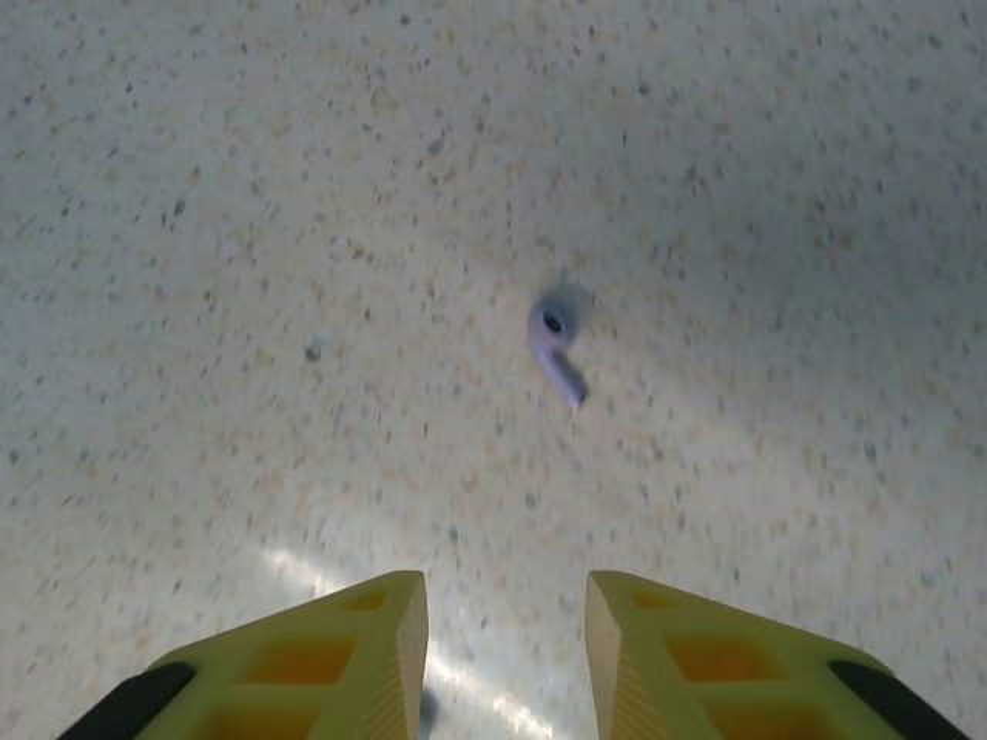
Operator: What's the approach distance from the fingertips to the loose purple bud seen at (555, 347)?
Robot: 3.6 inches from the fingertips.
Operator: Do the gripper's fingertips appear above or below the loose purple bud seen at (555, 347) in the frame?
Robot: In the frame, the gripper's fingertips are below the loose purple bud seen at (555, 347).
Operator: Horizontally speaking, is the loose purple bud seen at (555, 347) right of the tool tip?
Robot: yes
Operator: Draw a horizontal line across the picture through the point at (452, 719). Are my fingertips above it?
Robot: Yes.
